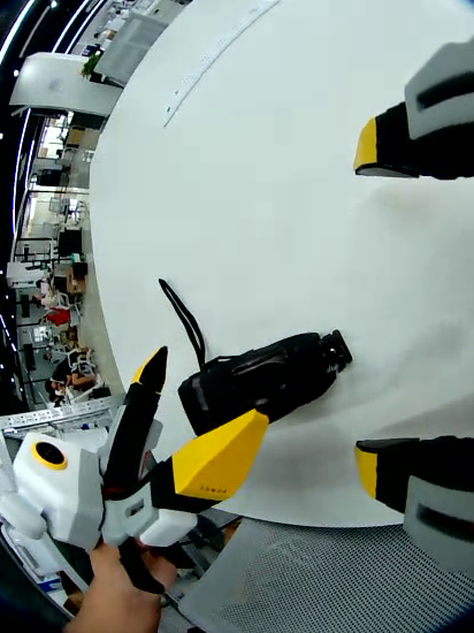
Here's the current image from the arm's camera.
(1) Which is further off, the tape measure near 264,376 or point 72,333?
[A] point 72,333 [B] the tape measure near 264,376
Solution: A
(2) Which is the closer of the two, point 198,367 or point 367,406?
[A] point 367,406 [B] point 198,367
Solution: A
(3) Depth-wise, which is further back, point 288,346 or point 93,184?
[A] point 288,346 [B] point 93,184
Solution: B
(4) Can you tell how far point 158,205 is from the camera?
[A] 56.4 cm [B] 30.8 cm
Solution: B
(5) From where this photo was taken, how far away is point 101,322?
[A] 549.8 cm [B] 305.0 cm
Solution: B
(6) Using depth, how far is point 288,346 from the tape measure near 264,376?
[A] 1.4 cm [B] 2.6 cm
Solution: B
